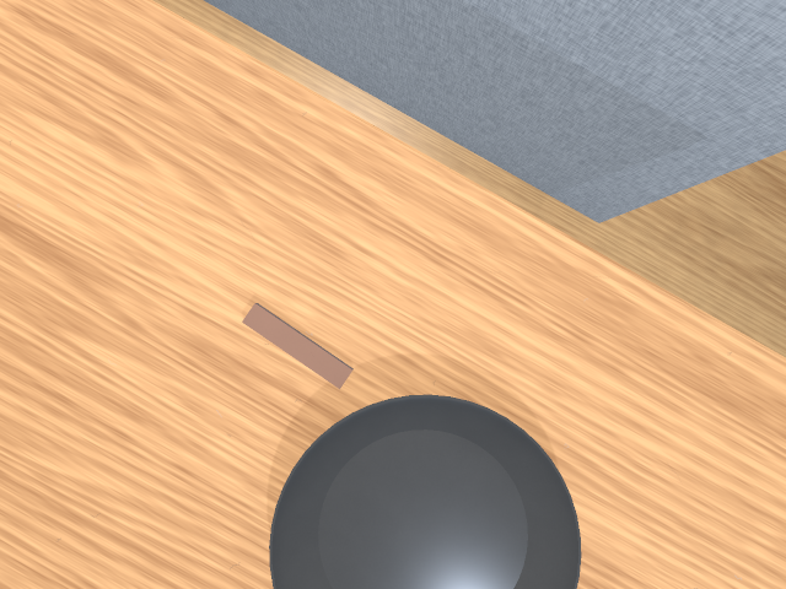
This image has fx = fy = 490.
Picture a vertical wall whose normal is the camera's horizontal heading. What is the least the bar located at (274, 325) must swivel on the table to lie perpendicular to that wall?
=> 60 degrees
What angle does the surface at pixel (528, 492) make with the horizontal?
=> 32 degrees
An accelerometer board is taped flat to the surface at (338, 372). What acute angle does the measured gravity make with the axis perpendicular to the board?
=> 0 degrees
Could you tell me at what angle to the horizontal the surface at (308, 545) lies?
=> 32 degrees
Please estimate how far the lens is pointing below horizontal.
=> 89 degrees
